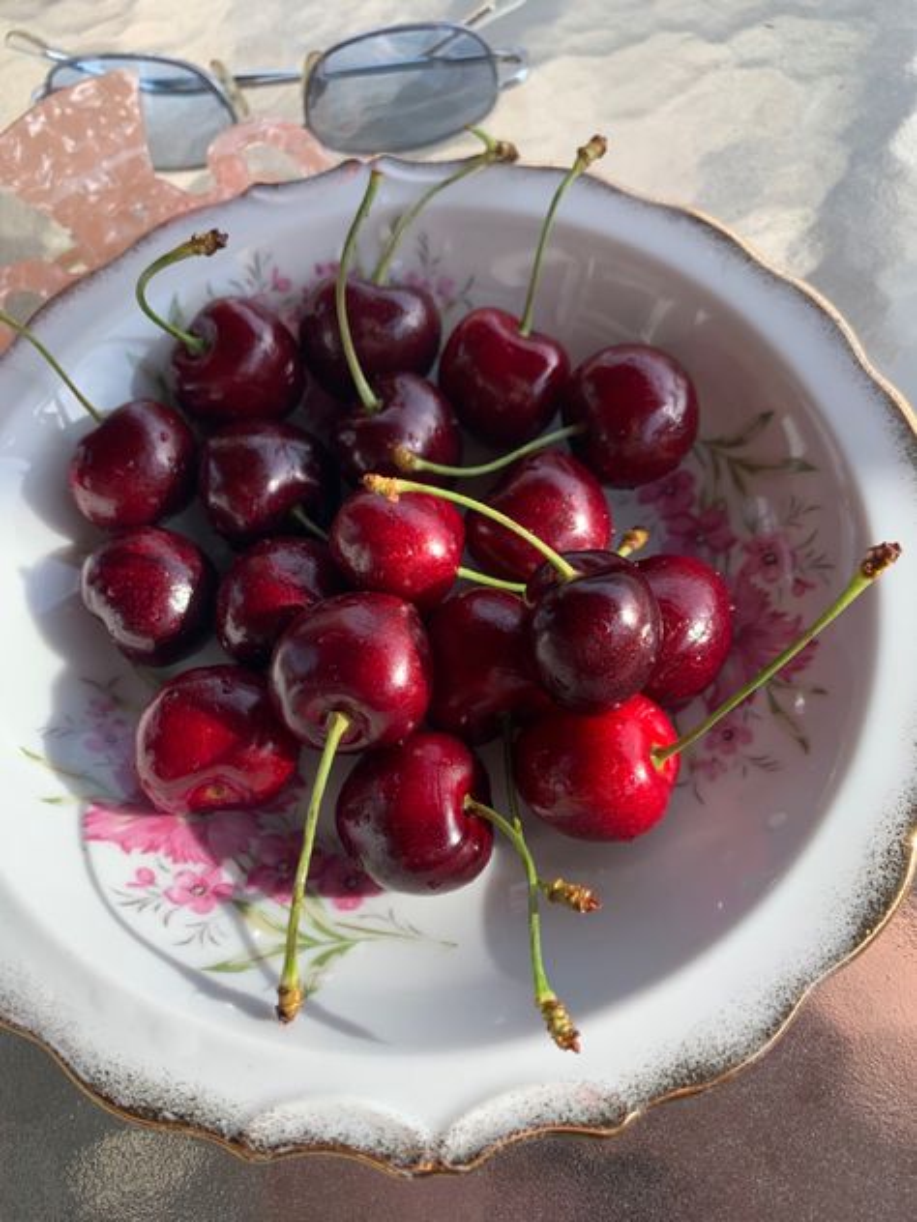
### What is the depth value of the dark red cherry at x=598, y=770 (meters)? Tell me briefly.
The range from the camera to the dark red cherry at x=598, y=770 is 0.255 m.

### What is the real-world size of the green cherry stem at x=308, y=840 at its longest (meters)? Tell me briefly.
At its longest, the green cherry stem at x=308, y=840 measures roughly 0.045 m.

### What's the physical length of the sunglasses lens at x=401, y=87 (meters)? Tell me briefly.
The span of the sunglasses lens at x=401, y=87 along its longest direction is 0.046 m.

